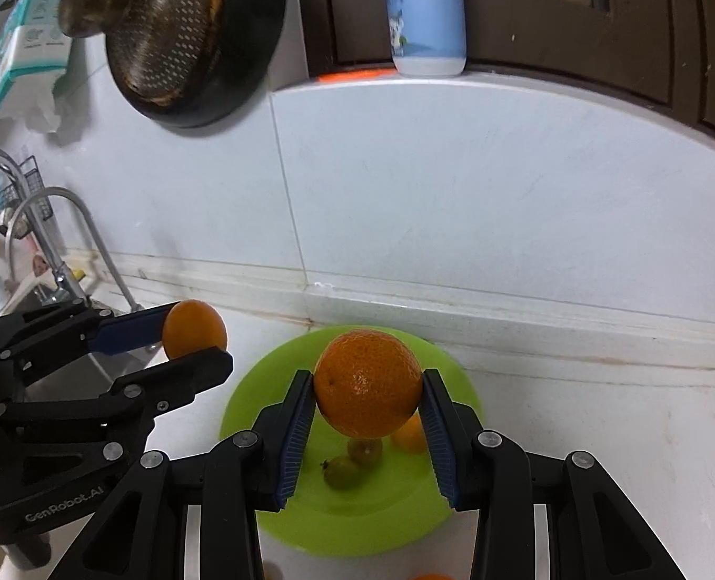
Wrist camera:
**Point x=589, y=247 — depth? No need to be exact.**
About 0.22 meters

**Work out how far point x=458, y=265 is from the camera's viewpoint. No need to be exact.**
About 0.28 meters

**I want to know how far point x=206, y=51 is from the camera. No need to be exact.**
About 0.17 meters

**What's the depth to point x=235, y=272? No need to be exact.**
About 0.38 meters

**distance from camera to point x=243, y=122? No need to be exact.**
About 0.25 meters

